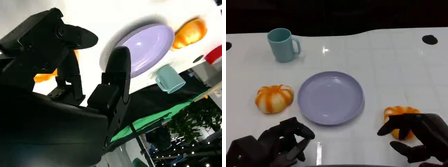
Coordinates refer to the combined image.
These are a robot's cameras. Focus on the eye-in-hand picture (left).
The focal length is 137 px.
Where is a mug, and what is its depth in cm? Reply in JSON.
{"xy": [170, 82], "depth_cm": 50.2}
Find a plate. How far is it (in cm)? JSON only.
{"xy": [149, 49], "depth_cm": 37.0}
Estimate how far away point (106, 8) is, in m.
0.215
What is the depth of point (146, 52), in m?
0.379
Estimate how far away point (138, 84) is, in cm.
57.8
